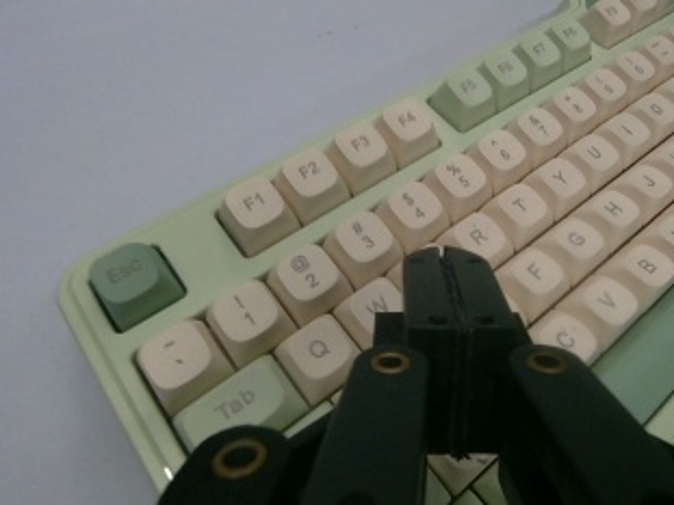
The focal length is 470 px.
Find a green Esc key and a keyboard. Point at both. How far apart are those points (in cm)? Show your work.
Green Esc key: at (135, 285), depth: about 11.9 cm
Keyboard: at (620, 157), depth: about 16.2 cm
Gap in the image plane: about 15.1 cm
Depth gap = 16.2 - 11.9 = 4.3 cm
Straight-line distance = sqrt(gap in the image plane^2 + depth gap^2) = sqrt(15.1^2 + 4.3^2) = 15.7 cm
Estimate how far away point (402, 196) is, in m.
0.141
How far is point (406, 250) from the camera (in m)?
0.139
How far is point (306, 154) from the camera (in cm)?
14.3
